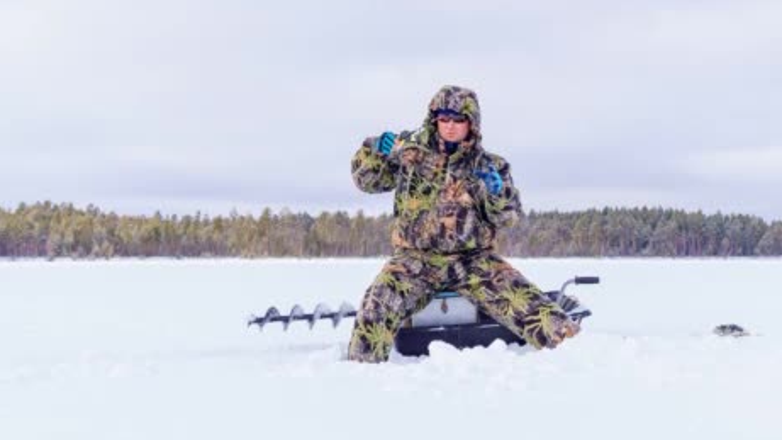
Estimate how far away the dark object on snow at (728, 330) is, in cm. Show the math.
Edges: (712, 331), (749, 333)
True size ≈ 28.9 cm
Apparent size = sqrt((749 - 712)^2 + (333 - 331)^2) = 37 px
Focal length ≈ 980 px
Distance from the camera = focal length * true size / apparent size = 980 * 28.9 / 37 = 765.5 cm
